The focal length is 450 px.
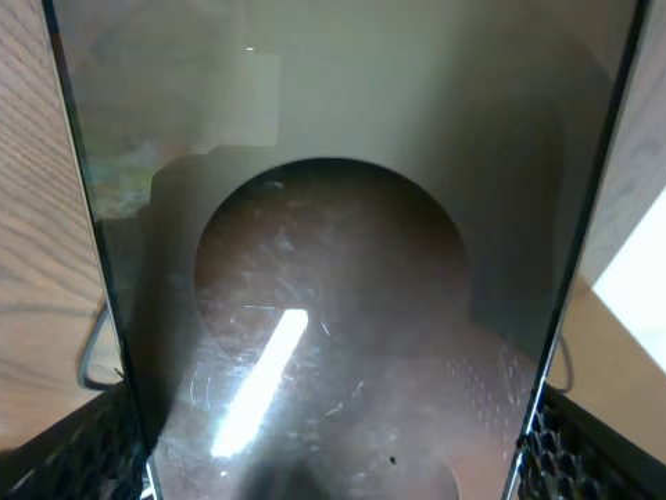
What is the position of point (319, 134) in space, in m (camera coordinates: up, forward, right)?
(0.018, 0.068, -0.002)

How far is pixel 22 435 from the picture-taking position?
0.367 meters

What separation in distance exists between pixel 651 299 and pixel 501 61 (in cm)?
85.3

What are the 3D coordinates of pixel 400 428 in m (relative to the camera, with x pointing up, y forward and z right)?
(-0.036, 0.091, 0.013)

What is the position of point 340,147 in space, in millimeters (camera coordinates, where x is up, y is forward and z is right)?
(16, 69, 1)

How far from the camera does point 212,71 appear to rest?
0.064 m

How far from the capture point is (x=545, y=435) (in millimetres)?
84

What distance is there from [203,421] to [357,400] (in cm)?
3.1

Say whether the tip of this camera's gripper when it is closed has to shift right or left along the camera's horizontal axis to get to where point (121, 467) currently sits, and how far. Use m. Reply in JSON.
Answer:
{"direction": "left", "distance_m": 0.030}

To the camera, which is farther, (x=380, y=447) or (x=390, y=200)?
(x=380, y=447)

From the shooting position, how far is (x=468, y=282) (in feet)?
0.256

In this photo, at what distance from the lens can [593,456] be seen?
71mm

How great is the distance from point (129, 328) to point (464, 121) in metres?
0.066

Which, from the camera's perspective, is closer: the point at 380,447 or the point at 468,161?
the point at 468,161

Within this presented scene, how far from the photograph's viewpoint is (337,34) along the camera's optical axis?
6.2cm

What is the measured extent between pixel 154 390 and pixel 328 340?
0.112 feet

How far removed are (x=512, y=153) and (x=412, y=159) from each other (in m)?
0.015

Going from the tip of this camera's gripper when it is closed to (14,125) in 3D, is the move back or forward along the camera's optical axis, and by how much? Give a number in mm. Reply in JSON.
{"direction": "forward", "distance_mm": 66}

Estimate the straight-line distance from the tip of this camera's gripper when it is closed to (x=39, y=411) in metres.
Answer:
0.353

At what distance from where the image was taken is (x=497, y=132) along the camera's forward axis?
68 millimetres

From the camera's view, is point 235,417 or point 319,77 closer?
point 319,77

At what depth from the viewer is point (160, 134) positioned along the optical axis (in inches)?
2.67

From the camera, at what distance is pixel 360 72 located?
6.4cm

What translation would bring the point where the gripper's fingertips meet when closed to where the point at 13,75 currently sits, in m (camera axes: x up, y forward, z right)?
(0.092, 0.052, -0.104)

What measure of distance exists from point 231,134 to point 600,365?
980 millimetres
